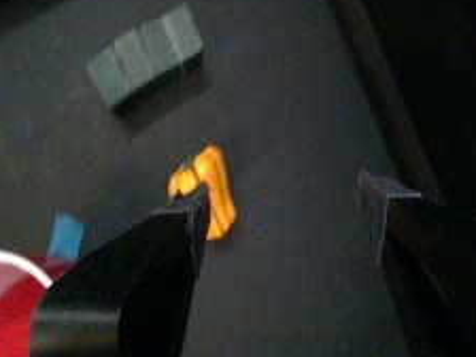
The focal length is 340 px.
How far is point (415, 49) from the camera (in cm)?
30.6
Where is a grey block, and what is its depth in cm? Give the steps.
Pixel: (105, 71)
Opposite edges: (97, 84), (121, 71)
Size in the image = √((121 - 97)² + (84 - 71)²) = 27 px
Real size ≈ 2.1 cm
Distance from the camera = focal length · real size / size in the image = 340 · 2.1 / 27 = 26.4 cm
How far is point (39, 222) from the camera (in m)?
0.288
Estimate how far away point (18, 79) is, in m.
0.291
